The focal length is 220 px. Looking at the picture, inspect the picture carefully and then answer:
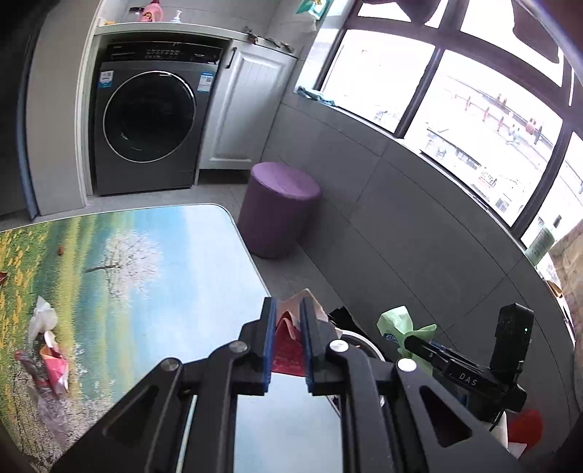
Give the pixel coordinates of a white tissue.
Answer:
(42, 316)

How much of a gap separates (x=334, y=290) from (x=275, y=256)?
31.6cm

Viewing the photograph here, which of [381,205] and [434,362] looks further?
[381,205]

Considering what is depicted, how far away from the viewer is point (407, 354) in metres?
0.214

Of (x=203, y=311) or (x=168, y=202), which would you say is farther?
(x=168, y=202)

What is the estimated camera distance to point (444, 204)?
0.567 metres

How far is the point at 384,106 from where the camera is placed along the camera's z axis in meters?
0.803

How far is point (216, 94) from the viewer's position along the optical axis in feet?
3.007

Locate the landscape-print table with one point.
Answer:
(164, 254)

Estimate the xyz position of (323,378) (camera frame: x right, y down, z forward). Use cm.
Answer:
(1.2, 4.5, 6.5)

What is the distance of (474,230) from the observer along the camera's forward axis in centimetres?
49.4

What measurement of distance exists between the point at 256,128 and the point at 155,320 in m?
1.255

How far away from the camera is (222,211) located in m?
0.401

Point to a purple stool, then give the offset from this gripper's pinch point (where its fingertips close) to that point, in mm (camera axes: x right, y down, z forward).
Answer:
(278,211), offset (-38, -166, 723)

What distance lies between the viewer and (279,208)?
844mm

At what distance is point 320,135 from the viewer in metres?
0.943

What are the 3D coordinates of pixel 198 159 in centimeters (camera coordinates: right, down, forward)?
(-50.3, -48.2, 112.0)

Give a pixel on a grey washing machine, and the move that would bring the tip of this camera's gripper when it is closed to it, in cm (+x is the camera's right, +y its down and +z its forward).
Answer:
[149, 120], offset (-66.0, -62.9, 66.0)

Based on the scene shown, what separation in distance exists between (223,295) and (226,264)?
55 mm

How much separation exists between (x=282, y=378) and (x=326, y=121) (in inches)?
39.33

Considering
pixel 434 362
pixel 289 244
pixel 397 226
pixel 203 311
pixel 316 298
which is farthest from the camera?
pixel 289 244
